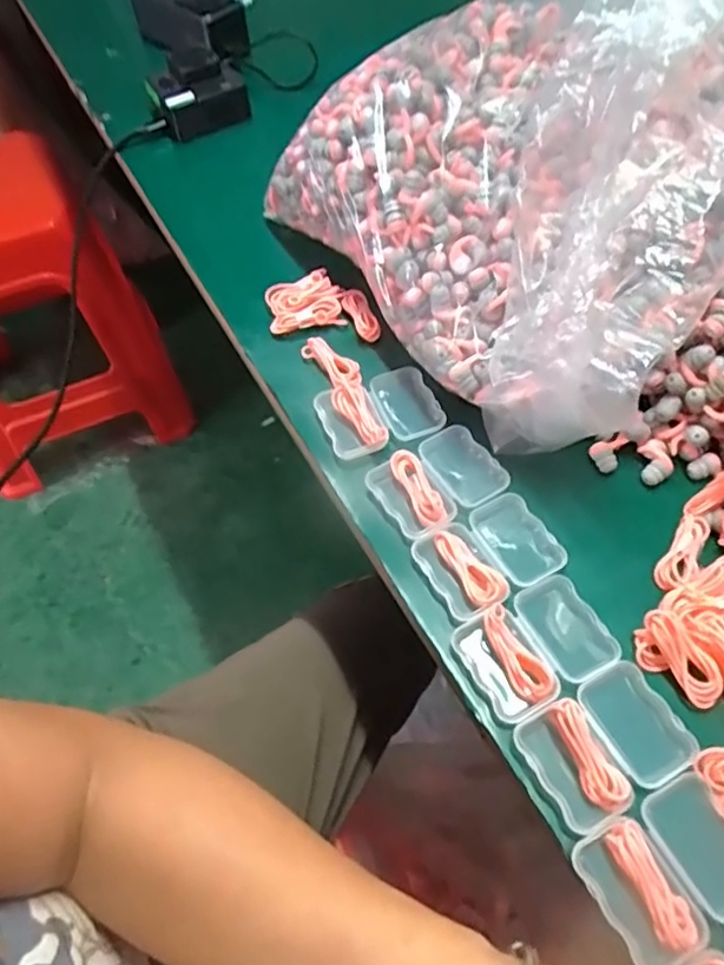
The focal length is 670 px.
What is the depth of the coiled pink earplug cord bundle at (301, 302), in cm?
50.4
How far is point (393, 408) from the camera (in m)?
0.435
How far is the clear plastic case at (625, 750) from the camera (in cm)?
32.8
